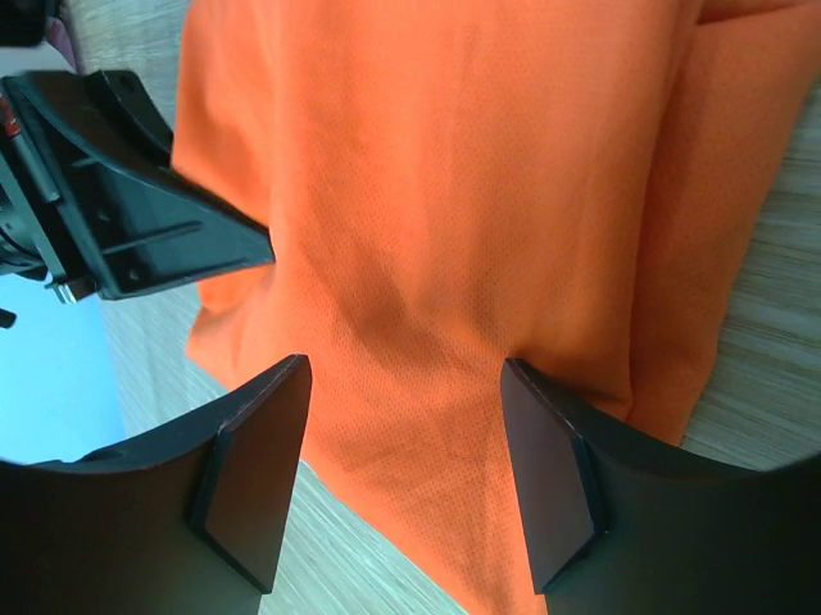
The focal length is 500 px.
Centering the tool tip on the cloth near (485, 182) calls for a sideways translation of 2.2 cm to the right.
